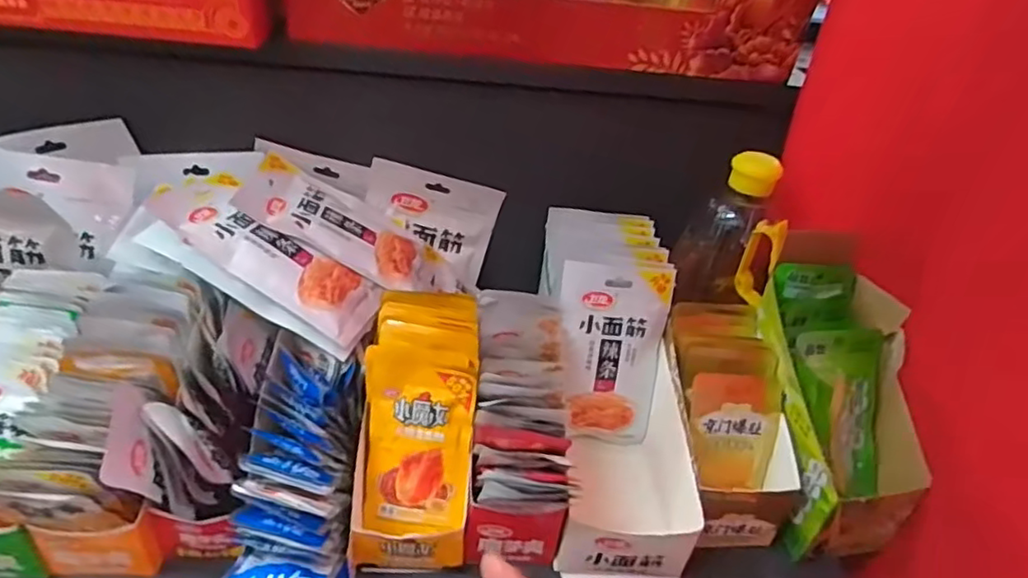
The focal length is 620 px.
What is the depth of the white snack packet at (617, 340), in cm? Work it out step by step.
Endpoints: (619, 265), (597, 438)
Real span ≈ 16.3 cm
Span in pixels = √((619 - 597)² + (438 - 265)²) = 174 px
Depth = focal length · real span / span in pixels = 620 · 16.3 / 174 = 58.1 cm
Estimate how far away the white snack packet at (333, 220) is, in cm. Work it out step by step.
Endpoints: (247, 180), (429, 283)
Real span ≈ 19.1 cm
Span in pixels = √((429 - 247)² + (283 - 180)²) = 209 px
Depth = focal length · real span / span in pixels = 620 · 19.1 / 209 = 56.7 cm
